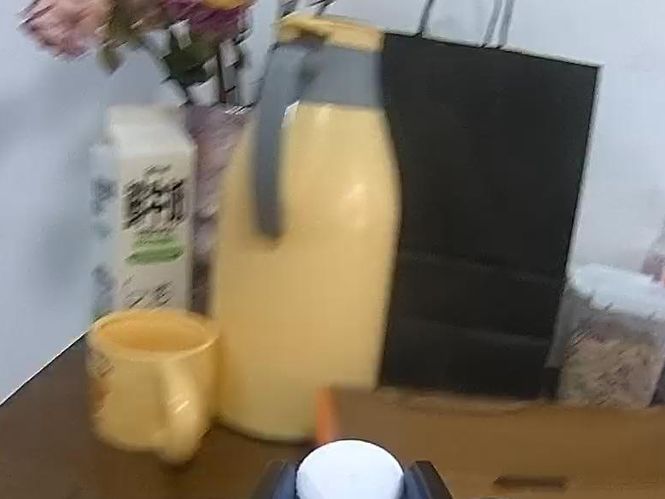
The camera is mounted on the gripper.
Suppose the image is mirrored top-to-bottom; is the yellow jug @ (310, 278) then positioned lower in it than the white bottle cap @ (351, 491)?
yes
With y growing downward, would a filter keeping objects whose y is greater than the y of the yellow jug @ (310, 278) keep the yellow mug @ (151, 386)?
yes
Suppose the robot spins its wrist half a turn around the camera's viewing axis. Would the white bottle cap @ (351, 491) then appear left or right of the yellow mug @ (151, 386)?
left
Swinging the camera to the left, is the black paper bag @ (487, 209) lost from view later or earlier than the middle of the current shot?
earlier
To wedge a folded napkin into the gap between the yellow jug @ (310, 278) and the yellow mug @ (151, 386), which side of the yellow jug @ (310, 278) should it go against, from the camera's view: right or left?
left
